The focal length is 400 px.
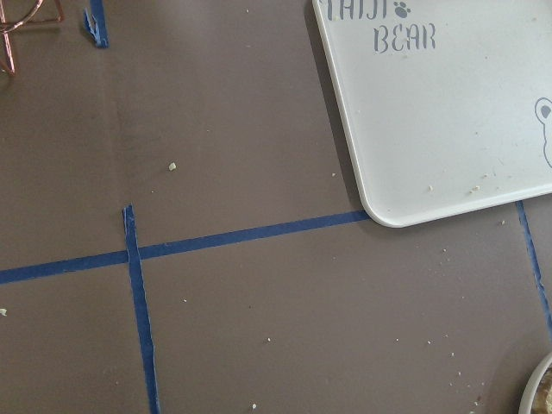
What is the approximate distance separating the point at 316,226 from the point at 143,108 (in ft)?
0.590

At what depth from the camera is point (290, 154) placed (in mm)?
367

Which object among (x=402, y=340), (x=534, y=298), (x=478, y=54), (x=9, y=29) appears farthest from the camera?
(x=478, y=54)

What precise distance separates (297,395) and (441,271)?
7.19 inches

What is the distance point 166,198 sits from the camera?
0.328 metres

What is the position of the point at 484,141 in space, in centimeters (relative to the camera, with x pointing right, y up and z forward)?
(22.6, 7.4, 43.6)

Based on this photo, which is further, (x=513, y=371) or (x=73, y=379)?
(x=513, y=371)

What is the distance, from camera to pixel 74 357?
292 millimetres

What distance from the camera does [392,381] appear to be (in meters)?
0.362

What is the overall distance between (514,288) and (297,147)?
27.3 cm

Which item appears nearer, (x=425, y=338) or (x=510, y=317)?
(x=425, y=338)

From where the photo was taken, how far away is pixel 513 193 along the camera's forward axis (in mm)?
436

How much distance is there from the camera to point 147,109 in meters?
0.336

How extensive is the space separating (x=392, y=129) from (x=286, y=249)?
16.4 centimetres

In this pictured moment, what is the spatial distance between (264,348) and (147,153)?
18.7cm

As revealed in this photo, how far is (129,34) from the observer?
0.341 meters

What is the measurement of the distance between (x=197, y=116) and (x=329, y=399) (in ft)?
0.881

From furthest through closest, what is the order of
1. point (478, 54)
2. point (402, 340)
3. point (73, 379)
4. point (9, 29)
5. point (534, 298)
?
point (478, 54) → point (534, 298) → point (402, 340) → point (9, 29) → point (73, 379)

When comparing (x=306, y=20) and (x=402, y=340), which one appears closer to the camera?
(x=402, y=340)

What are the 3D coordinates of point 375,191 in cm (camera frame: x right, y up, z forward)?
(9.5, 1.7, 38.5)

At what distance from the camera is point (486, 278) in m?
0.410

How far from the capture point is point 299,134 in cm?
37.3

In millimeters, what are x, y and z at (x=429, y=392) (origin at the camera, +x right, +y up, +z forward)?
(141, -169, 371)
